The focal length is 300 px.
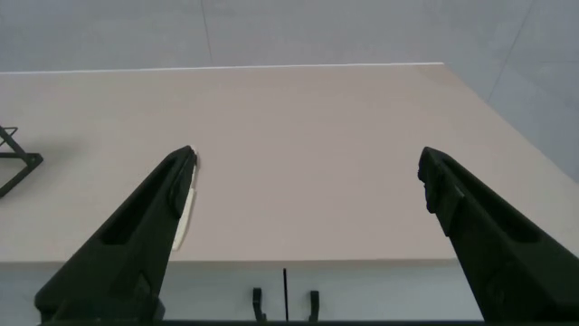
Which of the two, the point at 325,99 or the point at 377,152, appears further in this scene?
the point at 325,99

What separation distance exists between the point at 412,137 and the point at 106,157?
52.2cm

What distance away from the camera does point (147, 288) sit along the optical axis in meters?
0.080

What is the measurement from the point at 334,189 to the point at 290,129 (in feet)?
0.517

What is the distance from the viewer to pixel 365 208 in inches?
15.63

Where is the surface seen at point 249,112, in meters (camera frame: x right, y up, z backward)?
(-0.074, 0.099, -0.578)

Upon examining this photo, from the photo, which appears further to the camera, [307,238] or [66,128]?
[66,128]

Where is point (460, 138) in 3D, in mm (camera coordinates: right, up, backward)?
(300, 44, -508)

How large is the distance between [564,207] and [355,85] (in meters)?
0.418

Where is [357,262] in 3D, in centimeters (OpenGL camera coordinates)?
(8.3, -11.5, -34.4)

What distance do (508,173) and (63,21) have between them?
0.961m

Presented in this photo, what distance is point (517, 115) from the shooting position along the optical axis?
0.870m

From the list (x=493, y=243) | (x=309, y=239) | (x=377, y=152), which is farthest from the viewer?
(x=377, y=152)

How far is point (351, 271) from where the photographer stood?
35.9 centimetres

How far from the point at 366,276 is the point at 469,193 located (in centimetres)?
30.7

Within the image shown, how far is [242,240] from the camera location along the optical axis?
363 mm

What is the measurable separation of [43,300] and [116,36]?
814 millimetres

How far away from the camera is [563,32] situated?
68.9 centimetres

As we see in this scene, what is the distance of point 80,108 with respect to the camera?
61.4 cm

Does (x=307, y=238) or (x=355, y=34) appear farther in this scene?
(x=355, y=34)

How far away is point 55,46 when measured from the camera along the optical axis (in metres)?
0.726

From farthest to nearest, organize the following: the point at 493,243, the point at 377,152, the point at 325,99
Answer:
the point at 325,99 > the point at 377,152 > the point at 493,243

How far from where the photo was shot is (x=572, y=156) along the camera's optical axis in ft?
3.060
